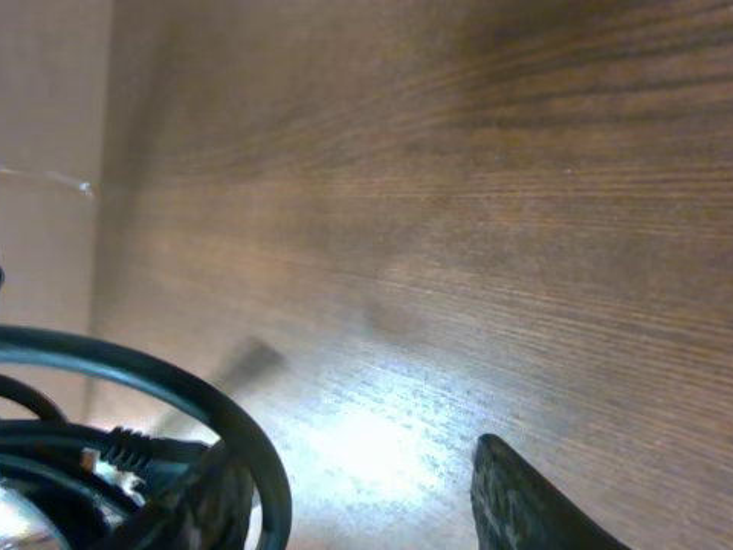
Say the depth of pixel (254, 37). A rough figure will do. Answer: Roughly 0.39m.
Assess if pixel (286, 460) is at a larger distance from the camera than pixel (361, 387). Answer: Yes
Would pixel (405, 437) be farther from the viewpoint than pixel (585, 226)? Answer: Yes
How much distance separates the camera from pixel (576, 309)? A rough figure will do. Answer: Somewhere near 0.18m.
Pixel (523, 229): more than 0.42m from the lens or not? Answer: No
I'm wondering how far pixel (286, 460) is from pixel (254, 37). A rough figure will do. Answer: They're about 0.32m apart.
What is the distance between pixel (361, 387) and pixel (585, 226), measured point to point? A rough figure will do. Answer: That's roughly 0.14m.
